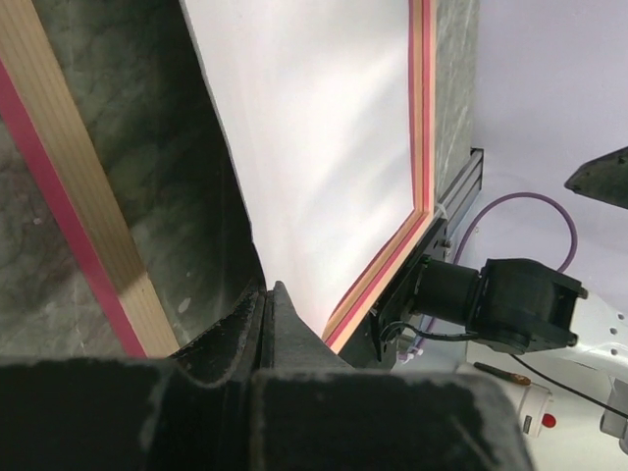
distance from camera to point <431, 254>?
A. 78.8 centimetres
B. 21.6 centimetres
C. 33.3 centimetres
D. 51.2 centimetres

D.

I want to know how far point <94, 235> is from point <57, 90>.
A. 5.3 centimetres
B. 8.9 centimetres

A.

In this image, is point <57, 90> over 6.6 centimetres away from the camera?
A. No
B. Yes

B.

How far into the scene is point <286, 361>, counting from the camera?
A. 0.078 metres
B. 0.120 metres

A.

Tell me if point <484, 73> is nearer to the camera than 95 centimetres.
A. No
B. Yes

B.

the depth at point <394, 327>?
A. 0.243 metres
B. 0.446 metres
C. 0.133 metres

B.

